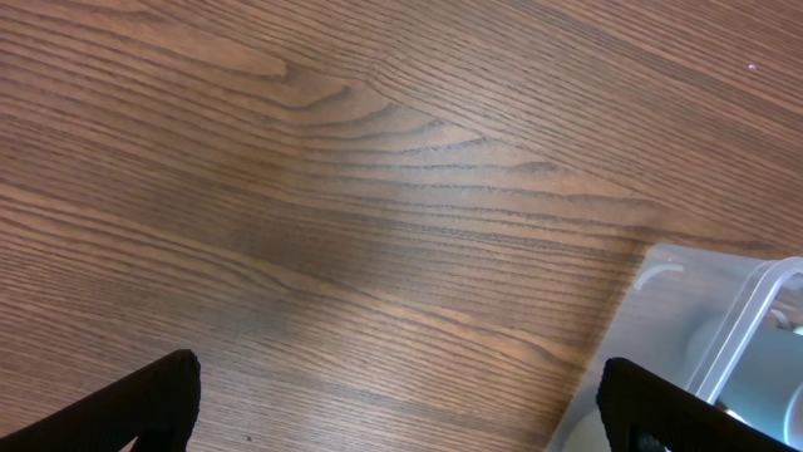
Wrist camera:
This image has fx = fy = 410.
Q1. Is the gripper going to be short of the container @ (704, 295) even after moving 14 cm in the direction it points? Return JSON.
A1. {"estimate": true}

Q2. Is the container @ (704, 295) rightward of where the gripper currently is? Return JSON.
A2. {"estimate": true}

